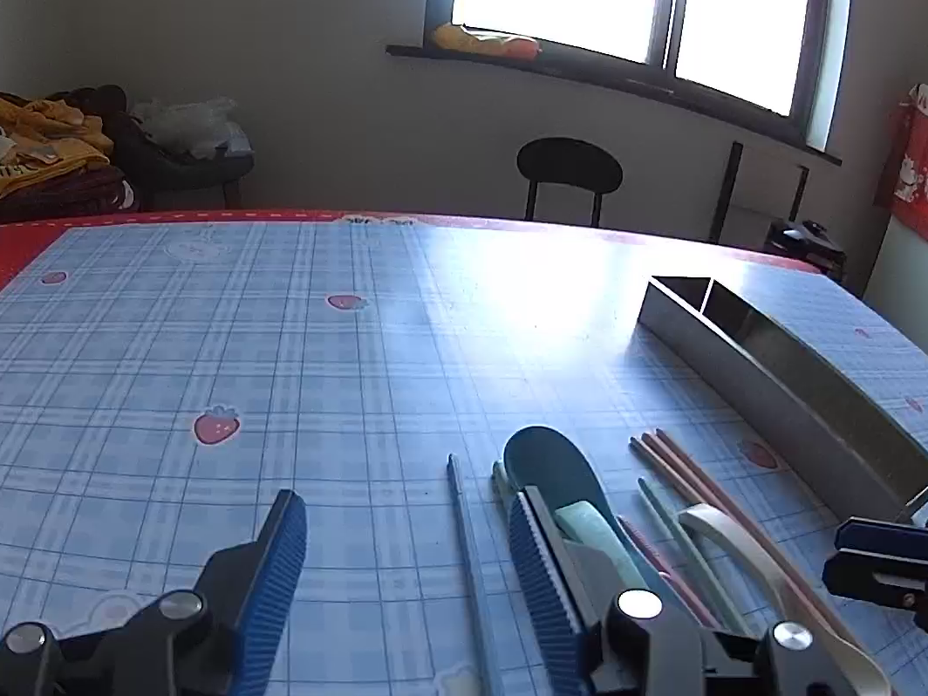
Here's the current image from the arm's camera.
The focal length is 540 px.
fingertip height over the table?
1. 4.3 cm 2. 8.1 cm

2. 8.1 cm

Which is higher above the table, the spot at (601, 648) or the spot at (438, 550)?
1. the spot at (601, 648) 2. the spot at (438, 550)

1. the spot at (601, 648)

